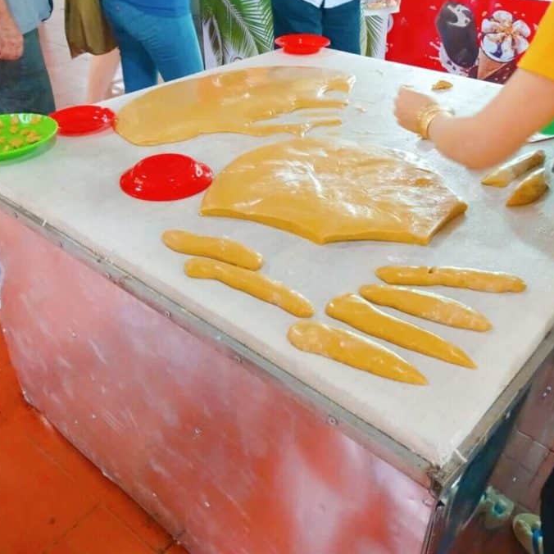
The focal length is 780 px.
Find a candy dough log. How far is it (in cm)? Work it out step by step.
Position in the image: (451, 279)
Opposite edges: (375, 272), (526, 283)
Size in pixels = sqrt((526 - 375)^2 + (283 - 272)^2) = 151 px
Physical size ≈ 24.7 cm
Depth = focal length * physical size / size in pixels = 780 * 24.7 / 151 = 127.6 cm
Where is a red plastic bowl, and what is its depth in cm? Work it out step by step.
Position in the image: (166, 178)
Opposite edges: (120, 182), (211, 174)
Size in pixels = sqrt((211 - 120)^2 + (182 - 174)^2) = 91 px
Physical size ≈ 17.9 cm
Depth = focal length * physical size / size in pixels = 780 * 17.9 / 91 = 153.4 cm
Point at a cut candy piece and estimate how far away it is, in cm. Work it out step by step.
Position in the image: (334, 192)
Opposite edges: (213, 182), (465, 205)
Size in pixels = sqrt((465 - 213)^2 + (205 - 182)^2) = 253 px
Physical size ≈ 47.8 cm
Depth = focal length * physical size / size in pixels = 780 * 47.8 / 253 = 147.4 cm
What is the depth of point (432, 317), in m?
1.20
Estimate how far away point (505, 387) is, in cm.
110.8
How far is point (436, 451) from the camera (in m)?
1.02
